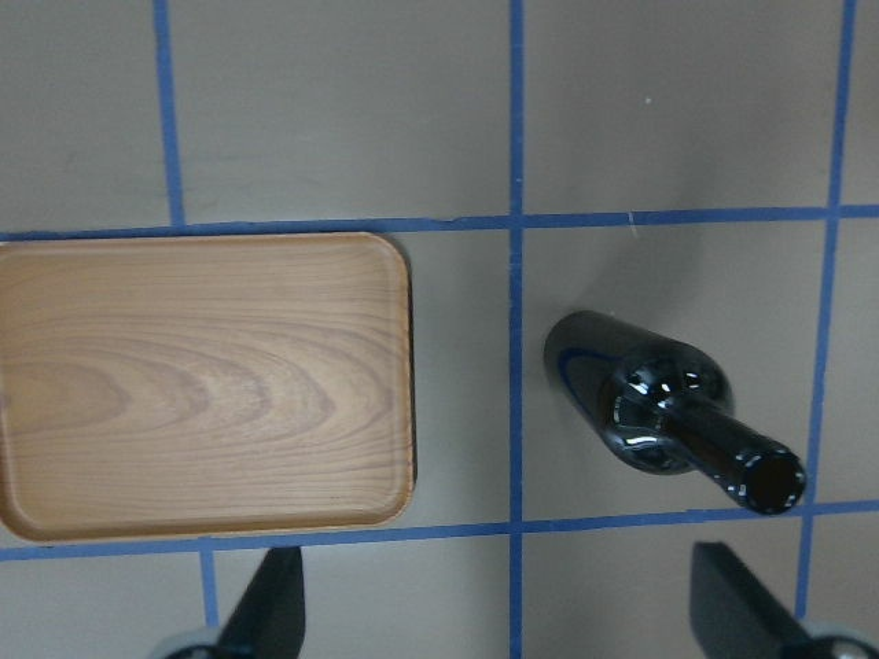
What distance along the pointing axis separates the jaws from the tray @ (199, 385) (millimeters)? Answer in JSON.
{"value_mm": 311}
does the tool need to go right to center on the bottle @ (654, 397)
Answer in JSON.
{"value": true}
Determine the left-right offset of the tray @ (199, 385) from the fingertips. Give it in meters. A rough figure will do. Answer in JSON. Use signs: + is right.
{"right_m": -0.19}
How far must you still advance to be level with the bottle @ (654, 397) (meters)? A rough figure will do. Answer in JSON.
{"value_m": 0.16}
